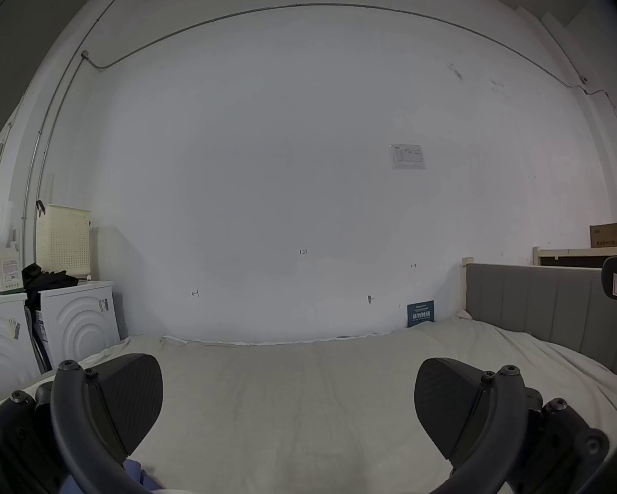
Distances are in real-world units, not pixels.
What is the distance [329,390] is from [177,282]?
3.422ft

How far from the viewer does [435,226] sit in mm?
1196

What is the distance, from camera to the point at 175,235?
1.194m

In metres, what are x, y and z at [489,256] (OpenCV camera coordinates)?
(1.193, 0.065, 1.188)

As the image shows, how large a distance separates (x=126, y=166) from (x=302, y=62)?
1465mm

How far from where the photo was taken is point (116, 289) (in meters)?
1.187

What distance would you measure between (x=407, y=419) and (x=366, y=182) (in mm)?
1107

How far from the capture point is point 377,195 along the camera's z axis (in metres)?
1.202

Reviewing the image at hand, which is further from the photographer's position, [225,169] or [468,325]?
[225,169]

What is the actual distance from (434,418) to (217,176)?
1363 millimetres

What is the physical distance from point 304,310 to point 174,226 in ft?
2.972

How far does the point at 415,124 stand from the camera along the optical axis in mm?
1213

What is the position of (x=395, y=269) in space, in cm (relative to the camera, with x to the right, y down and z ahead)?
(48.2, 12.5, 119.0)

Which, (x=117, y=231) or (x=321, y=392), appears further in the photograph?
(x=117, y=231)

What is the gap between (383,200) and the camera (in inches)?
47.30

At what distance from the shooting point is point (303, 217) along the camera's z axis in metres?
1.197

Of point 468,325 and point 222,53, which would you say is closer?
point 468,325

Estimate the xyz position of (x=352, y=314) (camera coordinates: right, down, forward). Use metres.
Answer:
(0.241, 0.362, 1.177)

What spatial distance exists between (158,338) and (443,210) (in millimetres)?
1820

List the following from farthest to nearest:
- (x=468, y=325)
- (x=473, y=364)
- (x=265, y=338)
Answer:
(x=265, y=338) > (x=468, y=325) > (x=473, y=364)

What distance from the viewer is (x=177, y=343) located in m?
0.989

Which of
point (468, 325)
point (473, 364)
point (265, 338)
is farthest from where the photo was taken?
point (265, 338)

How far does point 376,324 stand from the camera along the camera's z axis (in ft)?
3.856
